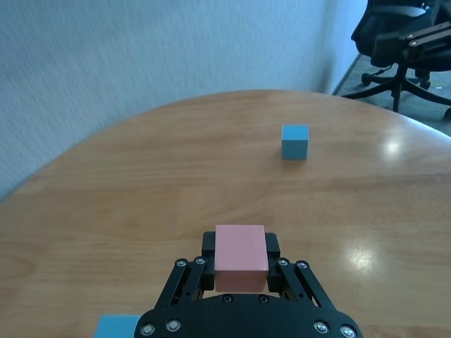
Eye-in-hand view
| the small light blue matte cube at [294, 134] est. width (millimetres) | 29 |
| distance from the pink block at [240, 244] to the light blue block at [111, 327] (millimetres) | 119 |
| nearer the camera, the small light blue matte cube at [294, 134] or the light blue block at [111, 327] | light blue block |
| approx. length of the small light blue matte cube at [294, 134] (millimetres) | 42 |
